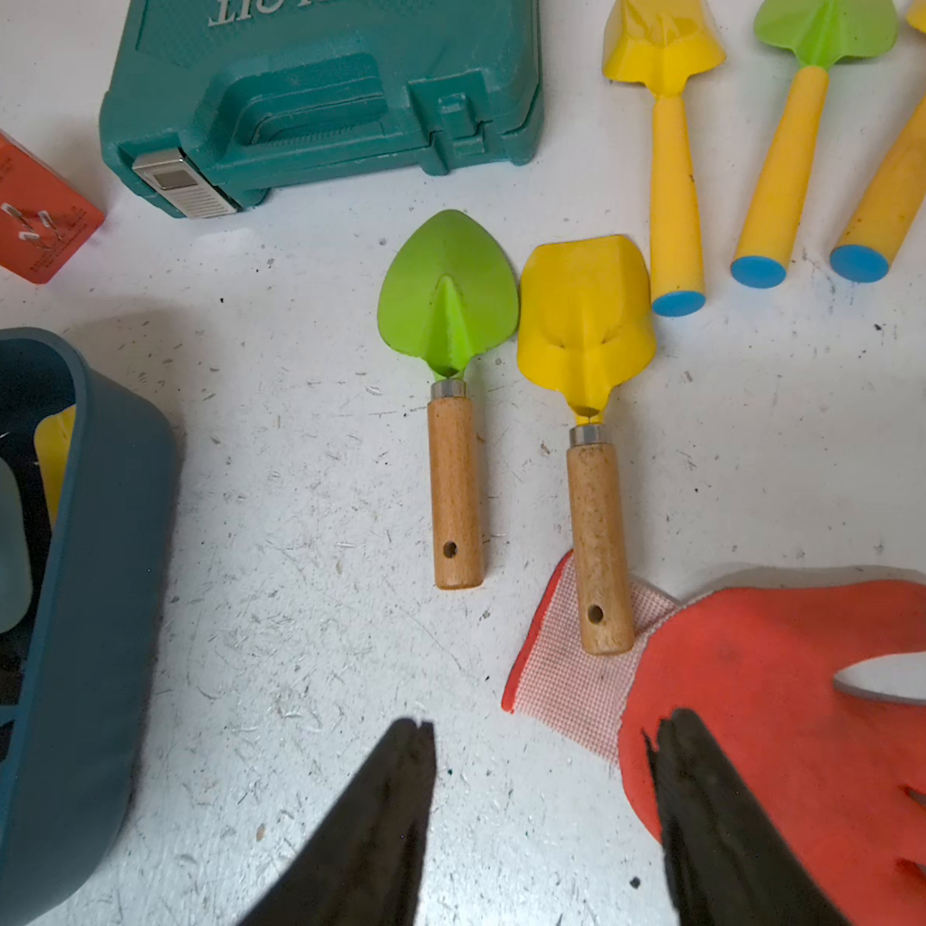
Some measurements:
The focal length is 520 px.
Reading the image from its top edge downward, does the yellow shovel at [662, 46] come before the wooden handle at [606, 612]?
Yes.
Sorting detections by x descending, would the yellow shovel come before or after an object sitting exactly at the image centre?
Before.
A stop to keep the yellow shovel from being dragged toward the gripper should go on which side of the yellow shovel, right or left, in the camera's view?
Left.
In standard image coordinates, is the x value of the wooden handle less than half the image width?
No.
